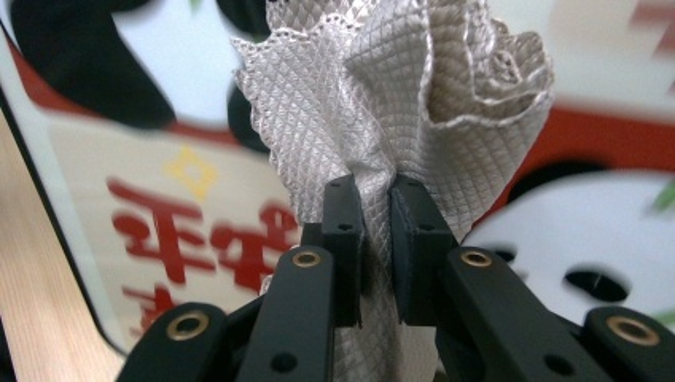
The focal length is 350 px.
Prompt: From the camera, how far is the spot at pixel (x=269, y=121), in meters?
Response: roughly 0.100 meters

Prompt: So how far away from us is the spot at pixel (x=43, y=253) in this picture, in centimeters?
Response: roughly 25.2 centimeters

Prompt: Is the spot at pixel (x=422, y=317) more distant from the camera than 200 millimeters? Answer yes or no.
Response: no

